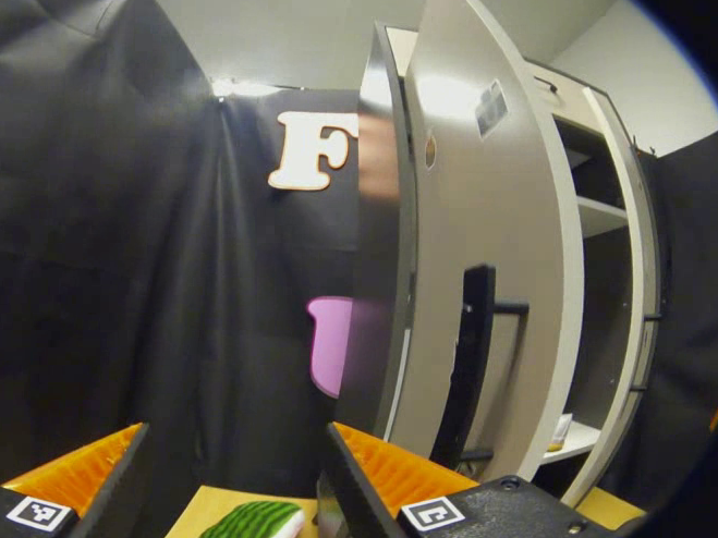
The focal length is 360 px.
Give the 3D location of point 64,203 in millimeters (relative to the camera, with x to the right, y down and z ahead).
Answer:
(-375, -105, 327)

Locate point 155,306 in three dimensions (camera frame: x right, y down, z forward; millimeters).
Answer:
(-450, 99, 676)

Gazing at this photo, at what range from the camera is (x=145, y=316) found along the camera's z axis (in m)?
0.610

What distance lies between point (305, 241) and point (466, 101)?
691 mm

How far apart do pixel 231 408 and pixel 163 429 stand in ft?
0.714

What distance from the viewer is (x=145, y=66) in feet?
1.581

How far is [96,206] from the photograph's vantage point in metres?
0.406

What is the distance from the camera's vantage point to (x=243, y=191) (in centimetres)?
92.9

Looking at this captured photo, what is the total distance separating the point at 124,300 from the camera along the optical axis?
0.516 metres

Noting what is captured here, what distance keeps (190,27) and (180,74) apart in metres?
0.177

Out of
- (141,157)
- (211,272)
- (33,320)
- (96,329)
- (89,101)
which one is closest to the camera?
(33,320)

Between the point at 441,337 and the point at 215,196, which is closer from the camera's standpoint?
the point at 441,337

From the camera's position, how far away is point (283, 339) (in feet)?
2.911

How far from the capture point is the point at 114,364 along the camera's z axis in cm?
48.3

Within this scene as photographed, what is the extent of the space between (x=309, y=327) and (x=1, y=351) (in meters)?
0.728

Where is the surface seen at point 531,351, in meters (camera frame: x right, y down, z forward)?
(0.105, 0.051, 0.181)

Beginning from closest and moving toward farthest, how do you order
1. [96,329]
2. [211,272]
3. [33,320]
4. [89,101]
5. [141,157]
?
1. [33,320]
2. [89,101]
3. [96,329]
4. [141,157]
5. [211,272]

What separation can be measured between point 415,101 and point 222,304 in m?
0.743

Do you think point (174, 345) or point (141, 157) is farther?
point (174, 345)

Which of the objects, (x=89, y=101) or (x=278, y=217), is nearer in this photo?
(x=89, y=101)

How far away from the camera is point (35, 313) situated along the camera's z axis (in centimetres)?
27.8

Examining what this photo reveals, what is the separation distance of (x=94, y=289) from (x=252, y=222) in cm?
54.7

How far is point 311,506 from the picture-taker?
0.629 m
